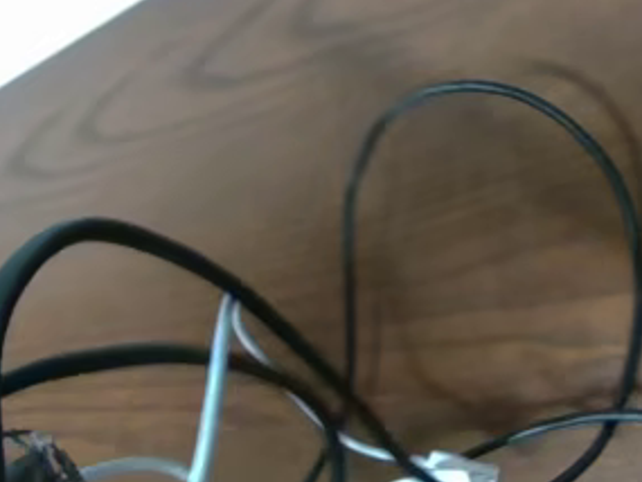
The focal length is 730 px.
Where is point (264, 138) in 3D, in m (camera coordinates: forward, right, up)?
(0.445, -0.033, 0.062)

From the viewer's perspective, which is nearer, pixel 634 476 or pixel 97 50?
pixel 634 476

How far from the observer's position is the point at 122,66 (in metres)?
0.573

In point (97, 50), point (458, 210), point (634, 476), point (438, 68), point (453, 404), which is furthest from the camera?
point (97, 50)

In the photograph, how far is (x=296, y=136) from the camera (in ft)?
1.408

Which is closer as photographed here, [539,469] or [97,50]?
[539,469]

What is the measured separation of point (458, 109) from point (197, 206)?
0.179 m

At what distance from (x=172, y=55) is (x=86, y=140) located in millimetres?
95

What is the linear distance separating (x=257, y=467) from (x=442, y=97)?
0.208 metres

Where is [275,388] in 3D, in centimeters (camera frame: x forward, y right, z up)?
(37.3, -2.2, -7.5)

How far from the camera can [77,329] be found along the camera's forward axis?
0.489m

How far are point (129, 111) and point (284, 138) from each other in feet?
0.541

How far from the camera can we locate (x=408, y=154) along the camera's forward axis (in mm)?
374

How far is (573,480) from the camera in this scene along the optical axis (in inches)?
10.62

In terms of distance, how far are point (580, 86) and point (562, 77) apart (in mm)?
11

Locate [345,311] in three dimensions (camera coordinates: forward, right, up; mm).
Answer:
(363, 13, -35)

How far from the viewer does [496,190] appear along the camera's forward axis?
13.18 inches

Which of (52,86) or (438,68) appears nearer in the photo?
(438,68)

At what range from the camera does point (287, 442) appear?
1.168 feet

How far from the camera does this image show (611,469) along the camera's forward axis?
0.263 m

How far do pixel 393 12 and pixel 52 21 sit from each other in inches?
12.91

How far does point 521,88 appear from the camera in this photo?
346mm

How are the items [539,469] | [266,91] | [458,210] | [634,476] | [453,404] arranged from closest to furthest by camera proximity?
[634,476]
[539,469]
[453,404]
[458,210]
[266,91]
